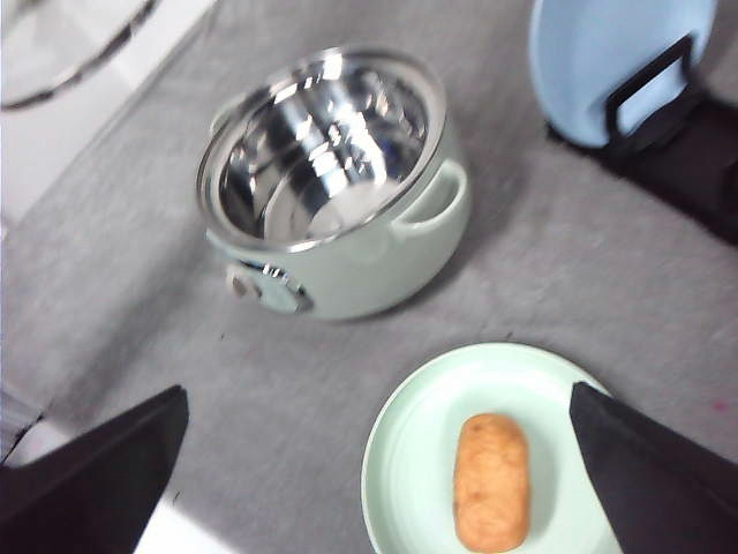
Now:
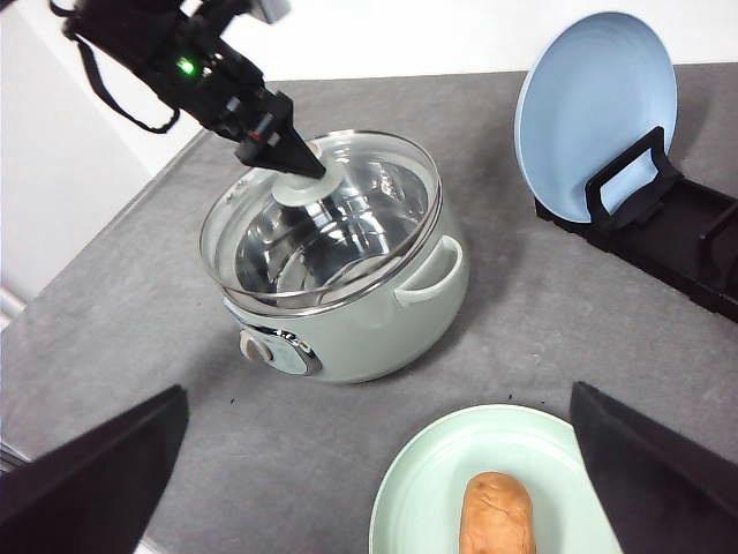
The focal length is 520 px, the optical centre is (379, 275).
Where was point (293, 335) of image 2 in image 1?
[282, 270]
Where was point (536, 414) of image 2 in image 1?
[536, 354]
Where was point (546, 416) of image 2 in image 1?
[546, 355]
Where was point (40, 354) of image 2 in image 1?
[24, 286]
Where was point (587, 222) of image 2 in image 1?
[602, 145]
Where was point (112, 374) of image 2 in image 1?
[98, 307]
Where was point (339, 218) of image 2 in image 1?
[330, 141]
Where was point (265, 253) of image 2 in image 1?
[250, 180]
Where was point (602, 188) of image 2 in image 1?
[621, 107]
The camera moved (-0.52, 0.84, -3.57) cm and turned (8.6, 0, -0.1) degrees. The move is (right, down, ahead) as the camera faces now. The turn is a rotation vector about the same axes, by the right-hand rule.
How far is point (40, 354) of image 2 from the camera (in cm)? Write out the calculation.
Match in image 1: (24, 286)
Lens distortion: small
With the camera's turn undone = (24, 286) rotated by (-8.6, 0, 0.1) degrees = (19, 364)
Shift in x = 19 − 40 = -21 px
Pixels from centre = 19 − 379 = -360 px
Depth = (focal length × move right − pixels from centre × move ahead) ÷ shift = (520 × (-0.52) − (-360) × (-3.57)) ÷ (-21) = (-270.4 − 1285.2) ÷ (-21) = -1555.6 ÷ (-21) = 74.1 cm
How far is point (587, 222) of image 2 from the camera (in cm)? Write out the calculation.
Match in image 1: (602, 145)
Lens distortion: small
With the camera's turn undone = (602, 145) rotated by (-8.6, 0, 0.1) degrees = (596, 226)
Shift in x = 596 − 587 = 9 px, too small to triangulate
Depth by eye ≈ 53.6 cm
